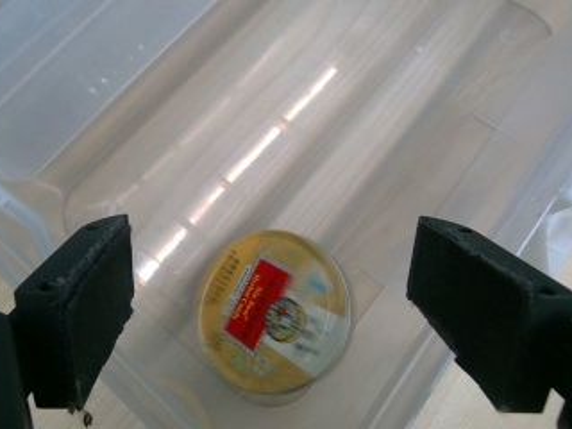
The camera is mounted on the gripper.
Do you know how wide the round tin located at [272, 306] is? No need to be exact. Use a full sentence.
The width across the round tin located at [272, 306] works out to 0.07 m.
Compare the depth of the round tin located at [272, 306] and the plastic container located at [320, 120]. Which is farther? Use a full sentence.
Measured from the camera, the farther of the round tin located at [272, 306] and the plastic container located at [320, 120] is the plastic container.
